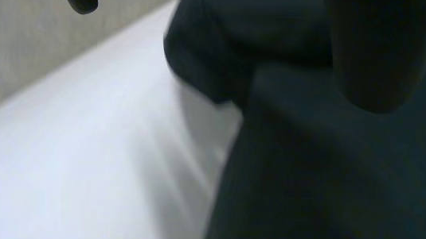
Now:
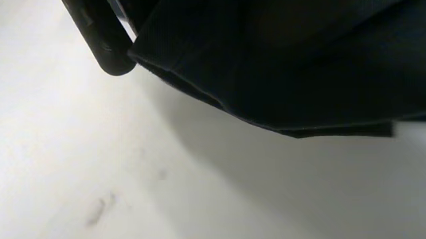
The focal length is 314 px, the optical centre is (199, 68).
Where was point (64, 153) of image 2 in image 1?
[81, 200]
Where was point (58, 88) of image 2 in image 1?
[97, 140]
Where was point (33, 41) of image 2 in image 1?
[91, 91]
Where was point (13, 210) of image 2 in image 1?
[20, 236]
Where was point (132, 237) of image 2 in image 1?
out of view
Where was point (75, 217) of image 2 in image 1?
out of view
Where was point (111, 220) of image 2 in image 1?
out of view
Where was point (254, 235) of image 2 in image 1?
out of view
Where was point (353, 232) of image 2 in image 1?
out of view
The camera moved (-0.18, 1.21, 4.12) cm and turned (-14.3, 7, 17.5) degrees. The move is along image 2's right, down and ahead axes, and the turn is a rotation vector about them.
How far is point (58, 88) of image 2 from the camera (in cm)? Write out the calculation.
In image 1: (97, 140)
Lens distortion: small
With the camera's turn undone = (97, 140) rotated by (14.3, -7, -17.5) degrees = (73, 96)
Shift in x = 73 - 58 = 15 px
Pixels from centre = 73 - 199 = -126 px
Depth = (focal length * move right - pixels from centre * move ahead) / shift = (314 * (-0.18) - (-126) * 4.12) / 15 = (-56.52 - (-519.12)) / 15 = 462.6 / 15 = 30.8 cm
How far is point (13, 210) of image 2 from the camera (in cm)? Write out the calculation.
In image 1: (20, 236)
Lens distortion: small
With the camera's turn undone = (20, 236) rotated by (14.3, -7, -17.5) degrees = (37, 201)
Shift in x = 37 - 13 = 24 px
Pixels from centre = 37 - 199 = -162 px
Depth = (focal length * move right - pixels from centre * move ahead) / shift = (314 * (-0.18) - (-162) * 4.12) / 24 = (-56.52 - (-667.44)) / 24 = 610.92 / 24 = 25.5 cm
